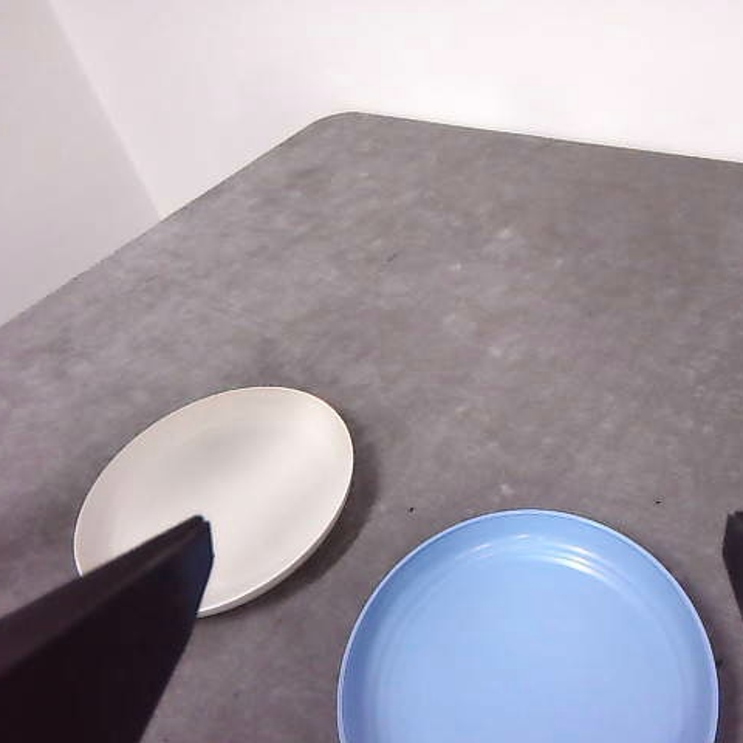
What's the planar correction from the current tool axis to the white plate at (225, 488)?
18.0cm to the left, 19.8cm down.

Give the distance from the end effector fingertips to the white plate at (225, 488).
44.0cm.

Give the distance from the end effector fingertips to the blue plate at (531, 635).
30.7cm.

